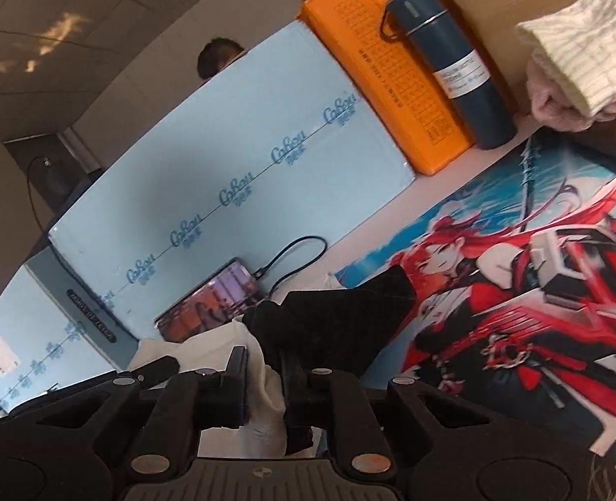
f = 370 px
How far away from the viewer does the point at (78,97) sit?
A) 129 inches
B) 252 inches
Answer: A)
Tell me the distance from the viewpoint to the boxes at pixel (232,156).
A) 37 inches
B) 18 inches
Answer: B)
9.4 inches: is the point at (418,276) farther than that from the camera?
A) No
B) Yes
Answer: B)
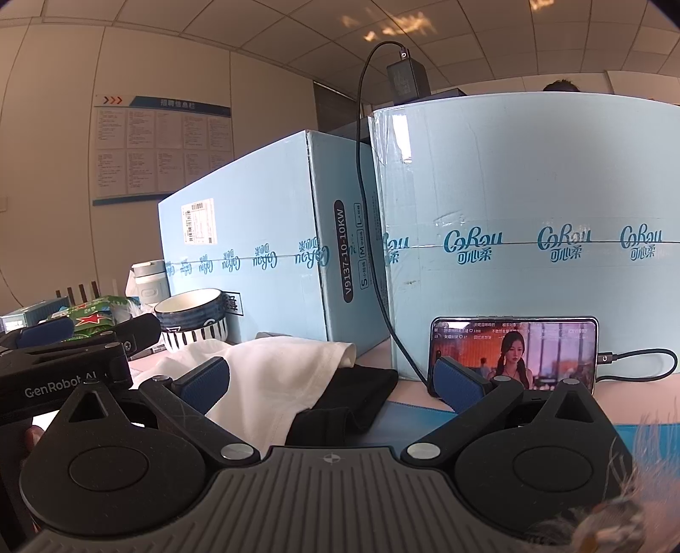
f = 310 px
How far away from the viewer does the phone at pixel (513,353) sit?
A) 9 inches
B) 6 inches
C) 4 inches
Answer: A)
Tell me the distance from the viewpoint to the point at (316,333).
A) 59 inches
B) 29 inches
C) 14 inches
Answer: C)
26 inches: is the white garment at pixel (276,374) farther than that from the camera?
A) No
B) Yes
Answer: A)
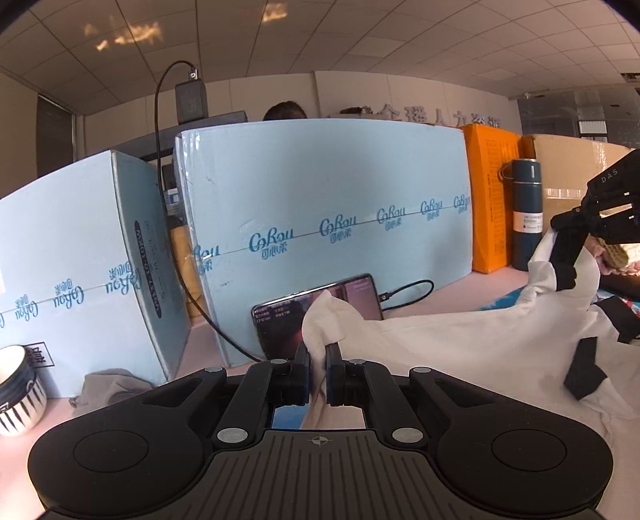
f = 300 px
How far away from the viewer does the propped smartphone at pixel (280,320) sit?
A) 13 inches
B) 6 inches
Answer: A)
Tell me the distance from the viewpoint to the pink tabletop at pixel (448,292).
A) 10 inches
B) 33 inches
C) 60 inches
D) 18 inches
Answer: D)
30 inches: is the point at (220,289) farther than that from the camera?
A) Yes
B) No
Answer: B)
